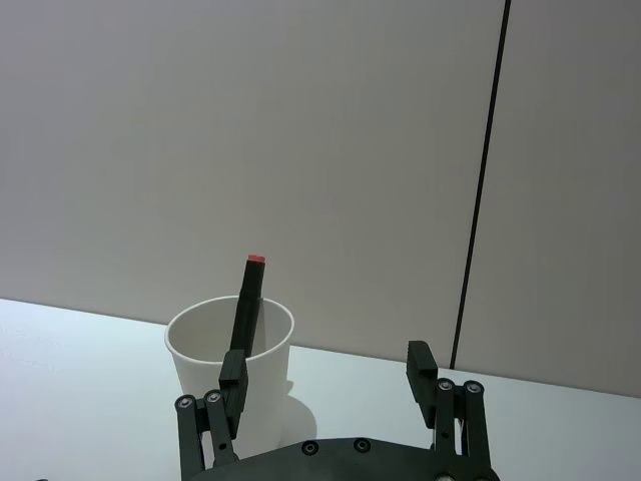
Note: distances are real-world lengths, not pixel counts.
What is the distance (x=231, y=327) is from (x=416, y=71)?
0.850 ft

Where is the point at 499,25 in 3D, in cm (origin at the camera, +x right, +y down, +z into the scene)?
(13.8, -16.3, 29.6)

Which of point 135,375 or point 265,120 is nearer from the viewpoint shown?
point 265,120

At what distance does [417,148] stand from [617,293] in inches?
8.85

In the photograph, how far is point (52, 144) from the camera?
43.3 centimetres

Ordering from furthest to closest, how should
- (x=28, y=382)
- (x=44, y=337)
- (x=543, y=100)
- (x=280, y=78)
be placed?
(x=44, y=337) > (x=28, y=382) > (x=280, y=78) > (x=543, y=100)

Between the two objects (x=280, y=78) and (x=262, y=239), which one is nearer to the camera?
(x=280, y=78)

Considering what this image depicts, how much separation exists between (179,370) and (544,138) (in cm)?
32.7

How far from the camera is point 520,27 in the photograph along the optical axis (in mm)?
293

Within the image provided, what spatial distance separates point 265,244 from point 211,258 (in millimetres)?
70

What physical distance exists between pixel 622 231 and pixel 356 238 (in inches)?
9.05

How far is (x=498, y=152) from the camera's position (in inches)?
13.07

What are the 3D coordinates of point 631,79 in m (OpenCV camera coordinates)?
(0.231, -0.119, 0.289)

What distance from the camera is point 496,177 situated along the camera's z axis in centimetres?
34.1

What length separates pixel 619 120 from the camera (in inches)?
11.85

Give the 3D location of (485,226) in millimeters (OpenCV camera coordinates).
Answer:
(153, -13, 360)

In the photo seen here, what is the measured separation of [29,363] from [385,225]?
0.409m

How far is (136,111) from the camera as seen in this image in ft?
1.299

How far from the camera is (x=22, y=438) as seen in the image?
1.153 feet

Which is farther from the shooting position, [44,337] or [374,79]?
[44,337]

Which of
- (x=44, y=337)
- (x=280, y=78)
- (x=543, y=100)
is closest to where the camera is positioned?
(x=543, y=100)

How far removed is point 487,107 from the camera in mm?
321

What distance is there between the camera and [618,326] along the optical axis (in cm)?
36.6
